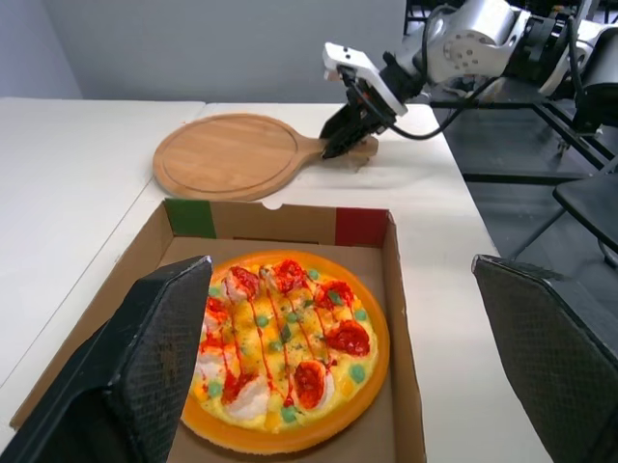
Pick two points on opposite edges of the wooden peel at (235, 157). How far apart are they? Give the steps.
Actual size ≈ 22.9 cm
Edges: (154, 157), (319, 157)
Size in the image = 319 - 154 = 165 px
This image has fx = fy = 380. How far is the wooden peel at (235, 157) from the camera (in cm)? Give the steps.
Distance = focal length * actual size / size in the image = 380 * 22.9 / 165 = 52.7 cm
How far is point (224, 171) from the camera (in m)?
0.494
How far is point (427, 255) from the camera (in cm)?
37.5
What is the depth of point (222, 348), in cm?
26.9
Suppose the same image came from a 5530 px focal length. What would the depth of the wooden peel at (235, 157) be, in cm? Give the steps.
Distance = focal length * actual size / size in the image = 5530 * 22.9 / 165 = 767.5 cm
